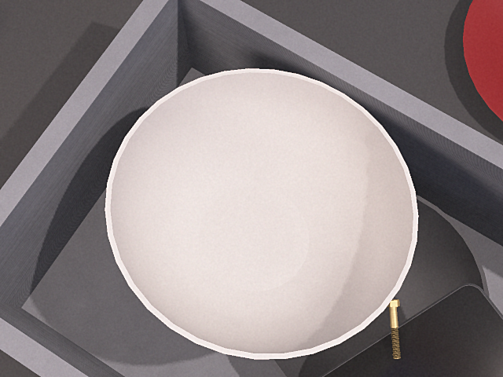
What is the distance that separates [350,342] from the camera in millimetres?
486

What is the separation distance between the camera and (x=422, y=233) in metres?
0.487

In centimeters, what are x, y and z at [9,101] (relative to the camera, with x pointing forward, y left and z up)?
(54.4, 19.9, 7.1)

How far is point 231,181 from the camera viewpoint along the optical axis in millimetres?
467

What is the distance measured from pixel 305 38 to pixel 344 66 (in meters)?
0.032

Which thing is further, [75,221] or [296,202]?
[75,221]

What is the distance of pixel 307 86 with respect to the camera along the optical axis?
0.436m

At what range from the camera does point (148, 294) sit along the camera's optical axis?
0.383 meters

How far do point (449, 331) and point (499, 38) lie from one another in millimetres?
271

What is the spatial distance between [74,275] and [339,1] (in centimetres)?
31.6

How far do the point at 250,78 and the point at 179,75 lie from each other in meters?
0.115

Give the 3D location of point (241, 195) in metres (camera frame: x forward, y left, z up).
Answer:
(0.465, 0.007, -0.005)

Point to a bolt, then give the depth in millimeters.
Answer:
(394, 327), 415 millimeters

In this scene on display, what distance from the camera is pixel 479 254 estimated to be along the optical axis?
20.03 inches

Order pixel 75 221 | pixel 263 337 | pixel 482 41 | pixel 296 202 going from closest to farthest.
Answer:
pixel 263 337 < pixel 296 202 < pixel 75 221 < pixel 482 41

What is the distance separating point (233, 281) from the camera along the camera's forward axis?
439mm

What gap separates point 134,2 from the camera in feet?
1.870

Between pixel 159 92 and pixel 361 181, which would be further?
pixel 159 92
